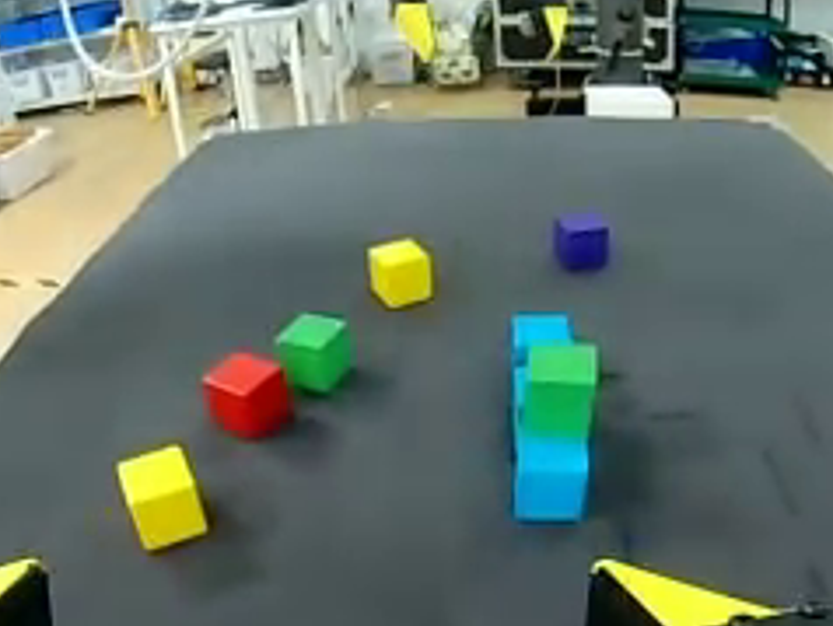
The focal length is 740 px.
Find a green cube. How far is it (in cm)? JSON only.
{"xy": [558, 372], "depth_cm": 29.9}
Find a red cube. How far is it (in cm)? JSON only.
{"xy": [246, 393], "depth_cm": 36.3}
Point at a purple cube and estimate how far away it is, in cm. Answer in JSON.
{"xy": [582, 236], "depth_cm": 48.1}
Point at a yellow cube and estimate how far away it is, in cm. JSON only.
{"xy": [155, 480], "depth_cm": 30.9}
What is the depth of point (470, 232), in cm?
56.2
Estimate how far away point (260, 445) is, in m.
0.37
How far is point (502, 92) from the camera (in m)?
3.70
